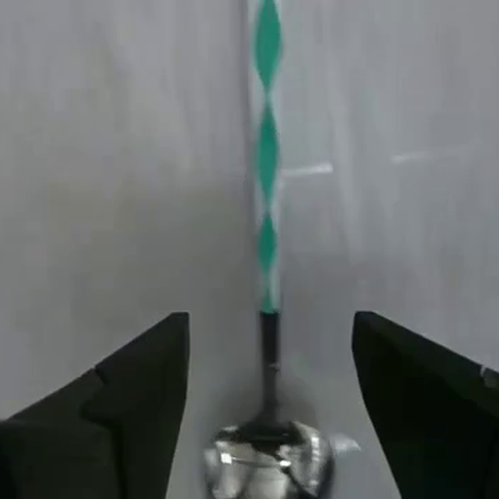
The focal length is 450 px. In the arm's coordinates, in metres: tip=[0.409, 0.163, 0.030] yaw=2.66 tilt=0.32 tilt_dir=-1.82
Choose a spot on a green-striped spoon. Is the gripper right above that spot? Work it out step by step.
Green-striped spoon: pixel (265, 208)
Where the gripper would land: (268, 308)
Error right in the picture ~ -0.001 m
Error up in the picture ~ 0.030 m
Picture right, in the arm's axes = (cos(yaw), sin(yaw)) = (cos(2.66), sin(2.66)) = (-0.886, 0.463)
Picture up, in the arm's axes = (-sin(yaw), cos(yaw)) = (-0.463, -0.886)
Move = error right * picture right + error up * picture up = -0.001 * (-0.886, 0.463) + 0.030 * (-0.463, -0.886) = (-0.013, -0.027) m
New position = tip + move = (0.409, 0.163) + (-0.013, -0.027) = (0.396, 0.136) m
Length of the move = sqrt((-0.013)**2 + (-0.027)**2) = 0.030 m
Lined up (within 0.02 m)? 0.030 >= 0.02, so no
